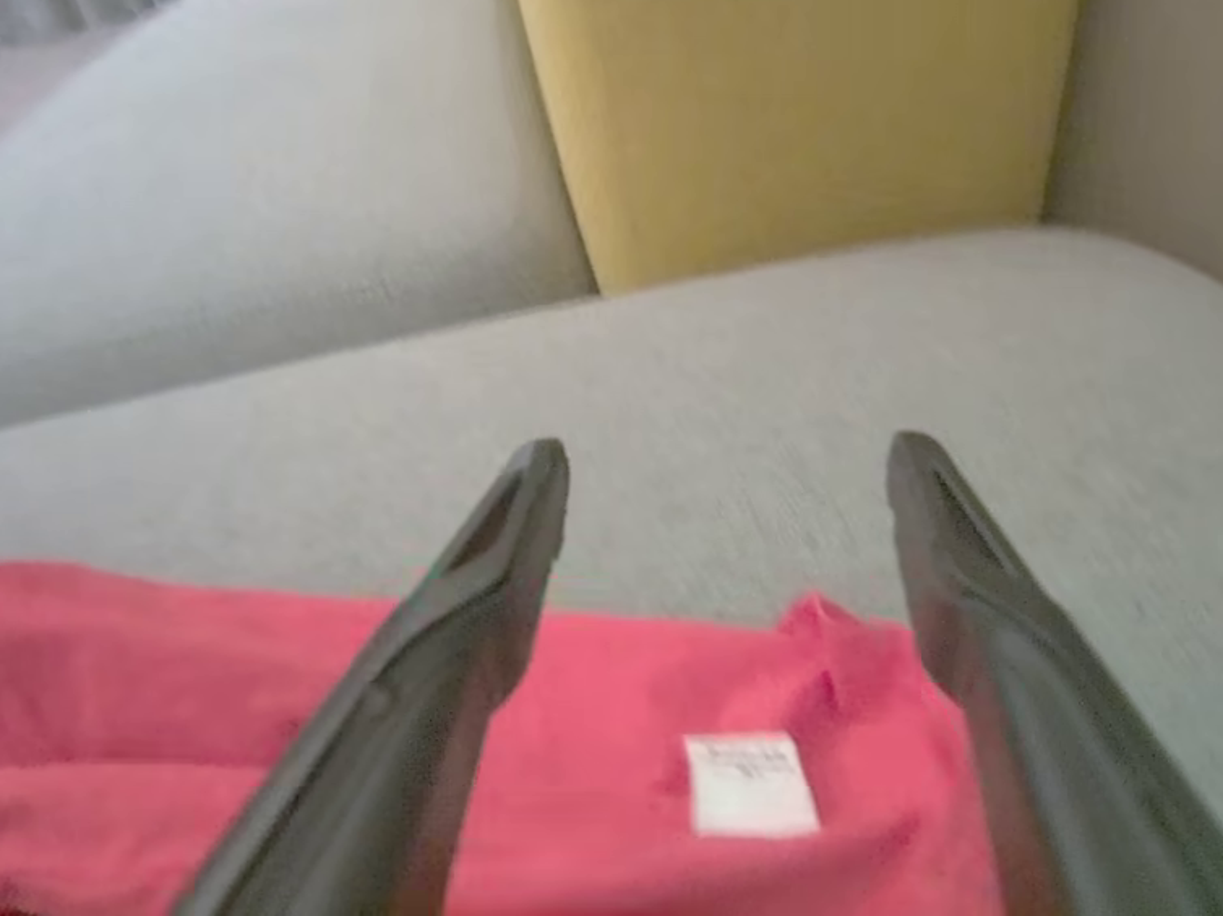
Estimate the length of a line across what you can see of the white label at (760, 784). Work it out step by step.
Real size ≈ 2.6 cm
Endpoints: (690, 788), (807, 782)
Size in the image = sqrt((807 - 690)^2 + (788 - 782)^2) = 117 px
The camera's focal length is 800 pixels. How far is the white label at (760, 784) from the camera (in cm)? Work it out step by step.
Distance = focal length * real size / size in the image = 800 * 2.6 / 117 = 17.8 cm
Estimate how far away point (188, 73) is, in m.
0.782
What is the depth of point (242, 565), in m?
0.259
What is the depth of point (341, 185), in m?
0.560
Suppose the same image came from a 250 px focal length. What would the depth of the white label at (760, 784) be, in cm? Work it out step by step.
Distance = focal length * real size / size in the image = 250 * 2.6 / 117 = 5.6 cm
